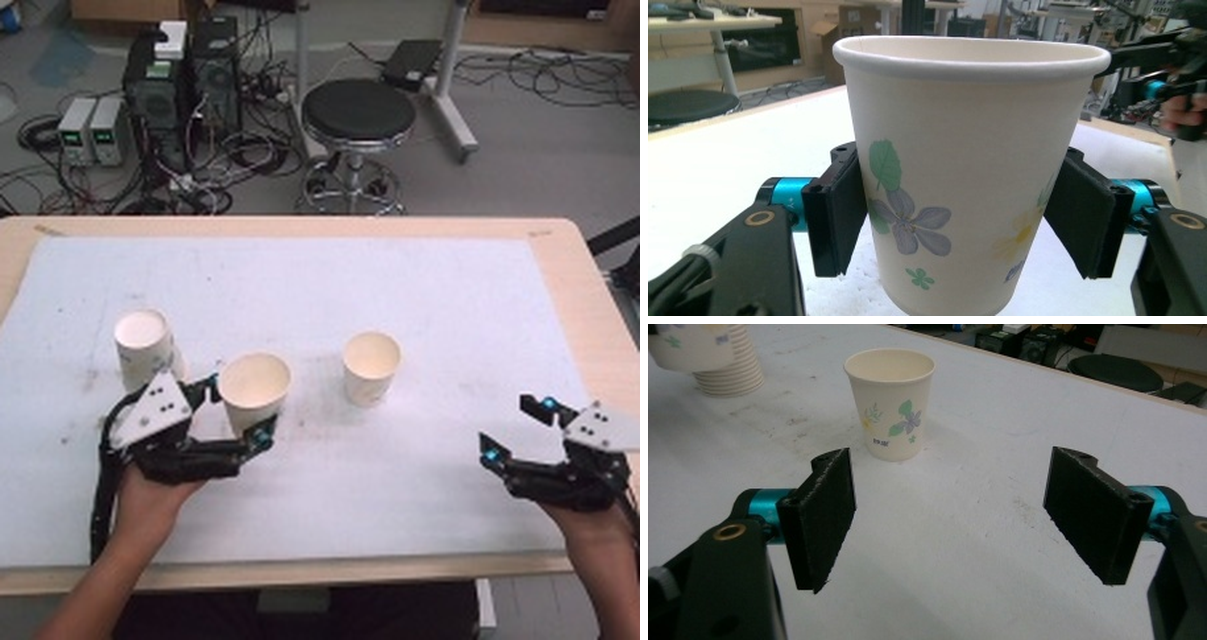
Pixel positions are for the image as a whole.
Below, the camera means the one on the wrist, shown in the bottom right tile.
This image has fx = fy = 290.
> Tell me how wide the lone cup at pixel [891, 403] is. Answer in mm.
approximately 58 millimeters
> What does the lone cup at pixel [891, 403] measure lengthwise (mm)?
approximately 96 millimeters
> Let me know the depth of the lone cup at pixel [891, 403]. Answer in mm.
approximately 219 millimeters
